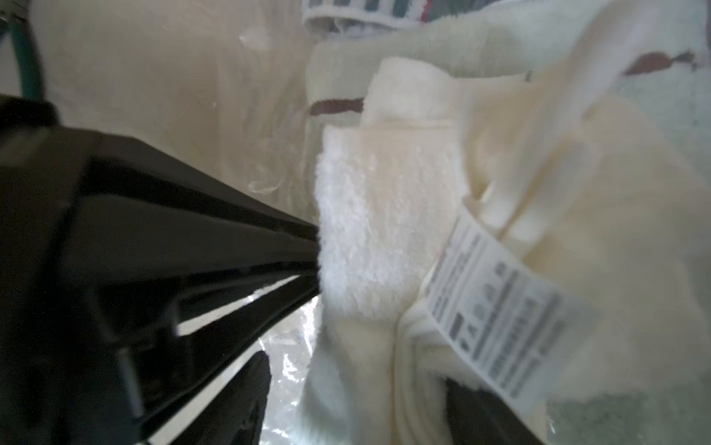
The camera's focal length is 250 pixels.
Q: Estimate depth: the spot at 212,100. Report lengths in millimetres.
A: 180 millimetres.
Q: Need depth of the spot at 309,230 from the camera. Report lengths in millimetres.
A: 96 millimetres.
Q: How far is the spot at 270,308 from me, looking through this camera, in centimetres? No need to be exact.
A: 9 centimetres.
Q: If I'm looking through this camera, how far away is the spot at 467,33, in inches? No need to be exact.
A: 4 inches.
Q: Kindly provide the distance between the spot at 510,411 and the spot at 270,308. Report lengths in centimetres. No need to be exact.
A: 8 centimetres.
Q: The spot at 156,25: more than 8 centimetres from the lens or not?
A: Yes.
